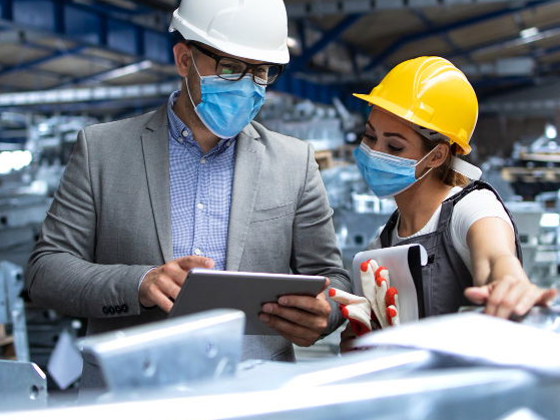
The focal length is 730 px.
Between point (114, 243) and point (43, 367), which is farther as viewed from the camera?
point (43, 367)

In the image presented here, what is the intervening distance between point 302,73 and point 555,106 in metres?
10.8

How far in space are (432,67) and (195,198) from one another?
28.6 inches

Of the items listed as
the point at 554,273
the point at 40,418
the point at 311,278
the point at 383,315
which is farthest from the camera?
the point at 554,273

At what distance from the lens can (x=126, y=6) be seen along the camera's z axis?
1074cm

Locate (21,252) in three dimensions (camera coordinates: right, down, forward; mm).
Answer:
(-2189, 354, 6227)

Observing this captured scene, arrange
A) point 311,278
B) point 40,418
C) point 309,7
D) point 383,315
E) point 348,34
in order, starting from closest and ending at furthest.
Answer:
point 40,418 → point 311,278 → point 383,315 → point 309,7 → point 348,34

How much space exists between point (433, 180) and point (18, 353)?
149 inches

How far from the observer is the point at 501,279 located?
1332mm

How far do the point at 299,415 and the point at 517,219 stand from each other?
5013 millimetres

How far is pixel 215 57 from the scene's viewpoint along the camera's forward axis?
1941mm

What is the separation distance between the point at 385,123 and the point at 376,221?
3.25 m

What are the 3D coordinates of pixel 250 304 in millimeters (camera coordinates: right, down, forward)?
(-64, 205, 1618)

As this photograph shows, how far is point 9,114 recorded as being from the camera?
59.6 ft

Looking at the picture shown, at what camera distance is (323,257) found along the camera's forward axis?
2.12m

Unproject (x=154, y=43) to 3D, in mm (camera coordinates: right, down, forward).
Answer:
(-1849, -2456, 10733)

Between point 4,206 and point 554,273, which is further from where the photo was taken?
point 4,206

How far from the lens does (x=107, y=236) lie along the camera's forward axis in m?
1.97

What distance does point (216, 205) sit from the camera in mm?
2010

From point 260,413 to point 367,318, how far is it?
123 centimetres

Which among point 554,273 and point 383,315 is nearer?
point 383,315

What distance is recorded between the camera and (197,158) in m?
2.04

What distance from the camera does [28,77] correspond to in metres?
16.7
